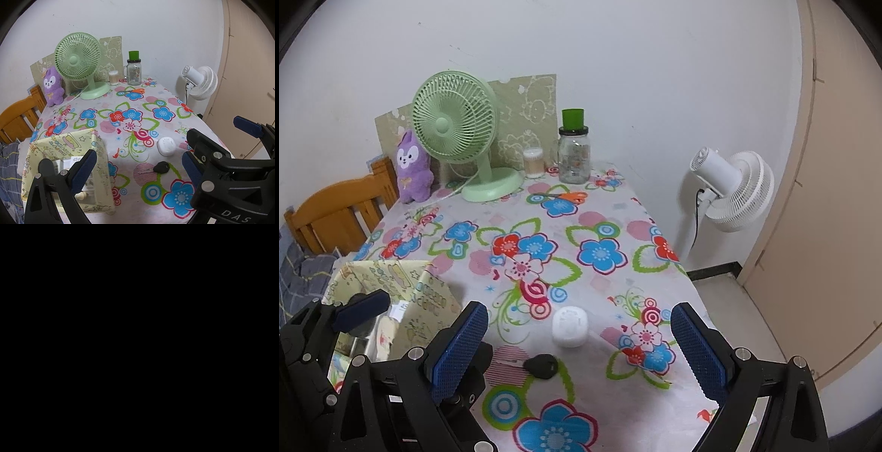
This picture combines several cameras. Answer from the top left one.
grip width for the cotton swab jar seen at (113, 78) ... 60 mm.
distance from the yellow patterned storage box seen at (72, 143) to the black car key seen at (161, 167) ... 210 mm.
